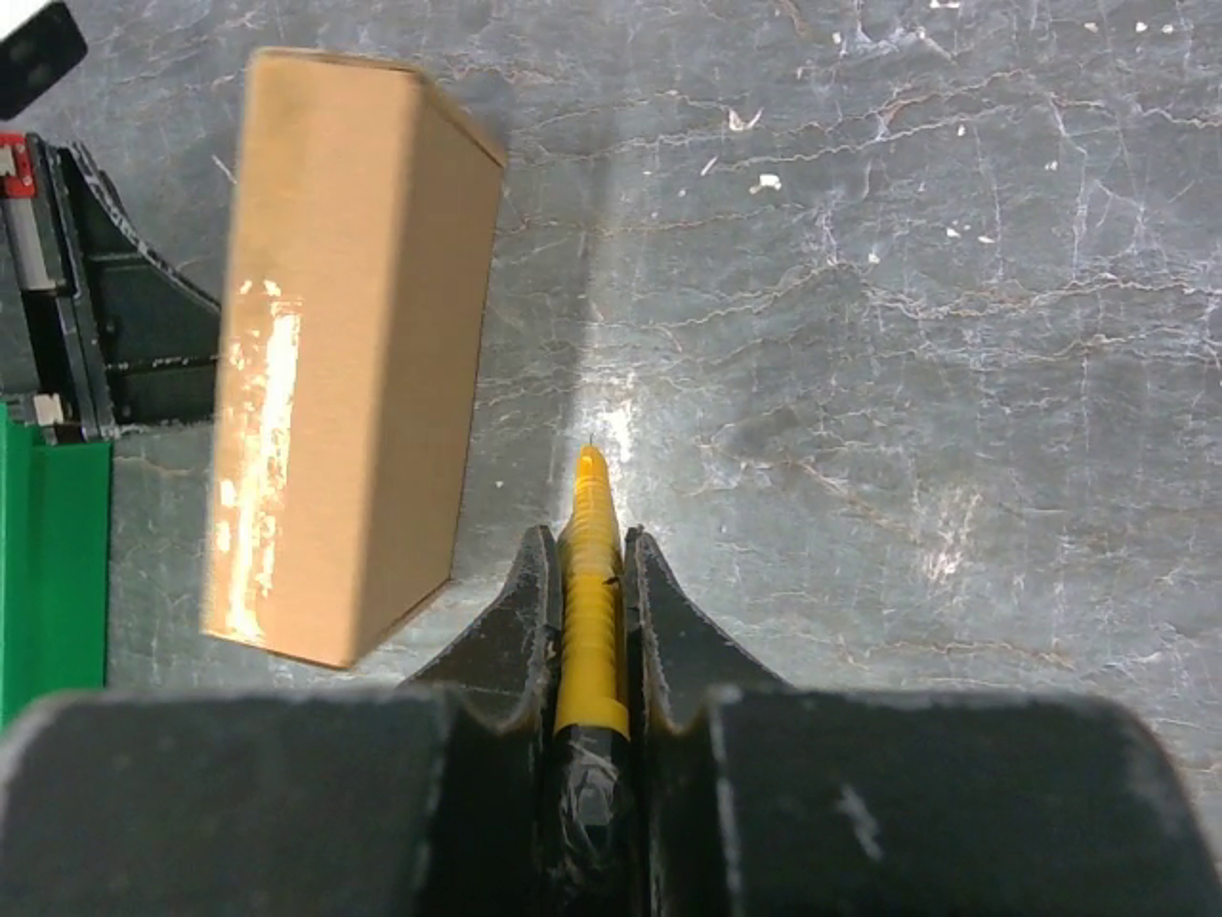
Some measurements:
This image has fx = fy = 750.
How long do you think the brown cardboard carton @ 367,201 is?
7.0 inches.

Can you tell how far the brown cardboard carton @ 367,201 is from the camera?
8.4 inches.

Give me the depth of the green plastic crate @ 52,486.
13.4 inches.

